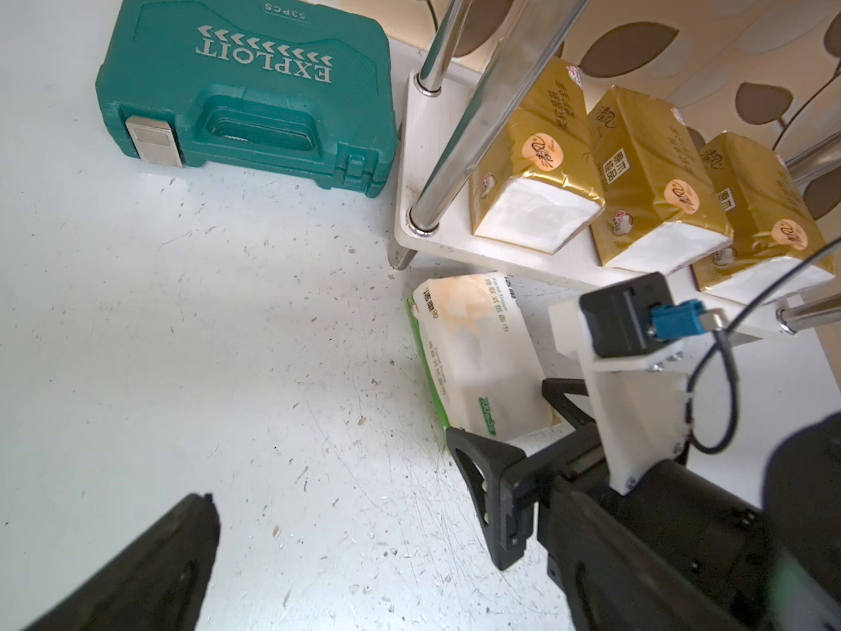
1. How far must the jaws travel forward to reach the level of the green tool case at pixel column 251, row 79? Give it in centimetres.
About 30.2 centimeters
2. Does the green tool case at pixel column 251, row 79 lie on the left-hand or right-hand side of the gripper?
Left
3. Is the green tool case at pixel column 251, row 79 higher or lower than the gripper's aim point in the wrist camera, and by what distance? Give it in centimetres.
Up 11.6 centimeters
